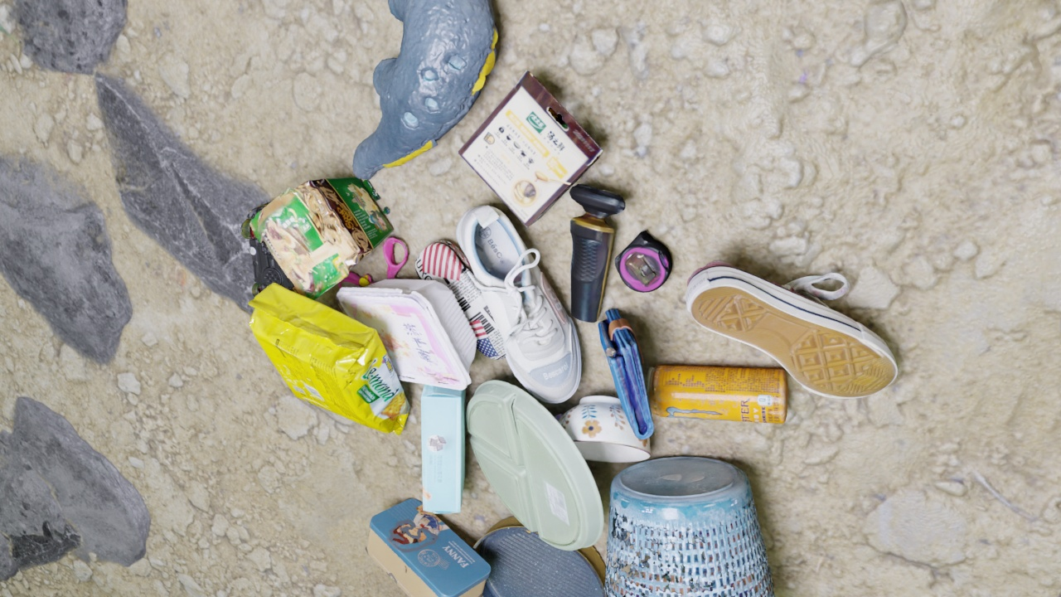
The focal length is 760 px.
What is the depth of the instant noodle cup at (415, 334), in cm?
90.2
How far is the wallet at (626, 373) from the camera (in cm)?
81.8
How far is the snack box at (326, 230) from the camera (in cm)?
90.3
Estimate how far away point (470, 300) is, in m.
0.879
